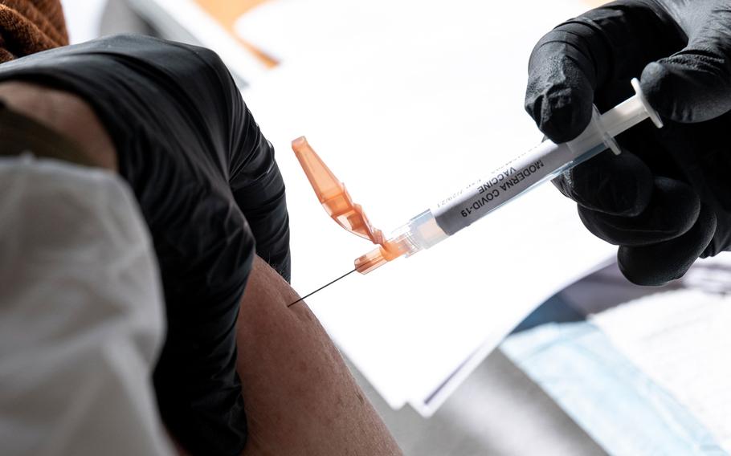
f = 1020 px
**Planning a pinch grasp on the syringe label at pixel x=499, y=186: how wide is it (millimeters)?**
about 9 mm

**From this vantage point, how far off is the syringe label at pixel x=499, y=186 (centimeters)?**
about 30.3 cm

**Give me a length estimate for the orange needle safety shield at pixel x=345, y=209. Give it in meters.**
about 0.047 m

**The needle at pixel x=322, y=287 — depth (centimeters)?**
about 32.5 cm

